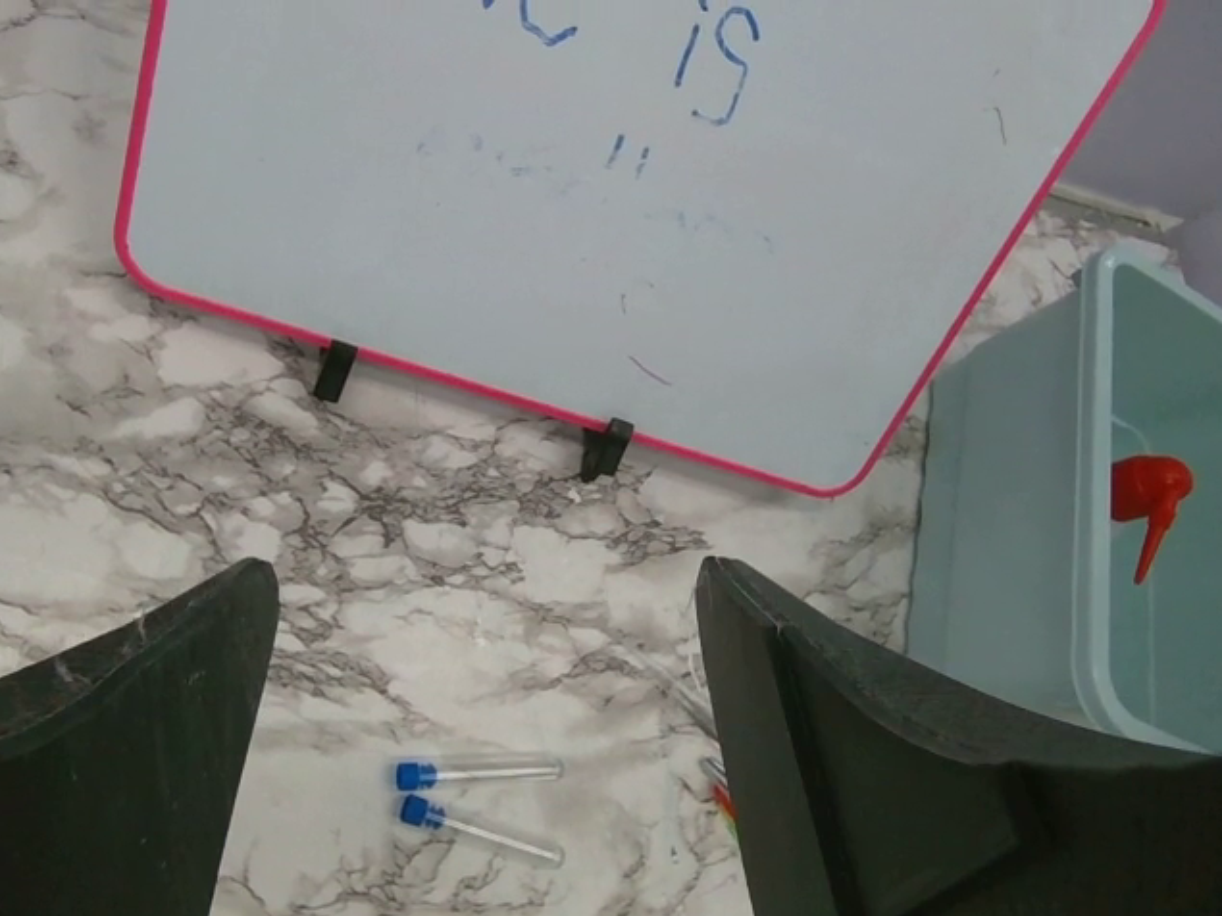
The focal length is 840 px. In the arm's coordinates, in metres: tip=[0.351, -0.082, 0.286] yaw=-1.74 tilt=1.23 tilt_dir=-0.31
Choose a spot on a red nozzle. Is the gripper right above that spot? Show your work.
Red nozzle: at (1149, 476)
Going straight down, the gripper lands at: (292, 690)
Offset right in the picture ≈ 0.418 m
Offset up in the picture ≈ 0.111 m
Picture right, in the arm's axes = (cos(yaw), sin(yaw)) = (cos(-1.74), sin(-1.74)) = (-0.168, -0.986)
Picture up, in the arm's axes = (-sin(yaw), cos(yaw)) = (0.986, -0.168)
Move = offset right · picture right + offset up · picture up = 0.418 · (-0.168, -0.986) + 0.111 · (0.986, -0.168) = (0.039, -0.431) m
Goal = tip + move = (0.351, -0.082) + (0.039, -0.431) = (0.390, -0.513) m
Distance to move = √(0.039² + (-0.431)²) = 0.433 m
Lined up (within 0.02 m)? 0.433 ≥ 0.02, so no
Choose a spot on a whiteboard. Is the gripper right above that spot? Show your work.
Whiteboard: at (651, 212)
Going straight down, the gripper lands at: (292, 690)
Offset right in the picture ≈ 0.132 m
Offset up in the picture ≈ 0.216 m
Picture right, in the arm's axes = (cos(yaw), sin(yaw)) = (cos(-1.74), sin(-1.74)) = (-0.168, -0.986)
Picture up, in the arm's axes = (-sin(yaw), cos(yaw)) = (0.986, -0.168)
Move = offset right · picture right + offset up · picture up = 0.132 · (-0.168, -0.986) + 0.216 · (0.986, -0.168) = (0.191, -0.166) m
Goal = tip + move = (0.351, -0.082) + (0.191, -0.166) = (0.542, -0.248) m
Distance to move = √(0.191² + (-0.166)²) = 0.253 m
Lined up (within 0.02 m)? 0.253 ≥ 0.02, so no
